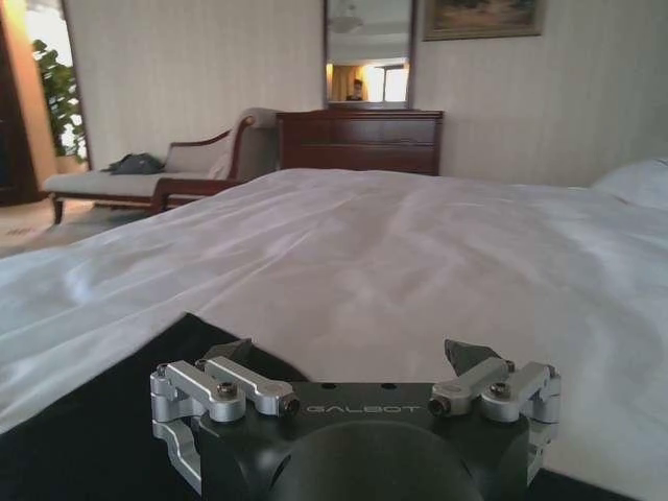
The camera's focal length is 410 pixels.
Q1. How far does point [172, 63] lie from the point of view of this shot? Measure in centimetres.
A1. Roughly 346.1 centimetres.

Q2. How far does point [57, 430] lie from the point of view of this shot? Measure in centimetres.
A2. Roughly 21.6 centimetres.

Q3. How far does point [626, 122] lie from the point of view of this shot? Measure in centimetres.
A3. Roughly 279.6 centimetres.

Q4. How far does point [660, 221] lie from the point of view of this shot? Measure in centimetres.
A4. Roughly 62.2 centimetres.

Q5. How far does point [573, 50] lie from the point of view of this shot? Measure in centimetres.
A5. Roughly 276.0 centimetres.

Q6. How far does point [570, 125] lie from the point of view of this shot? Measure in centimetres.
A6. Roughly 288.9 centimetres.

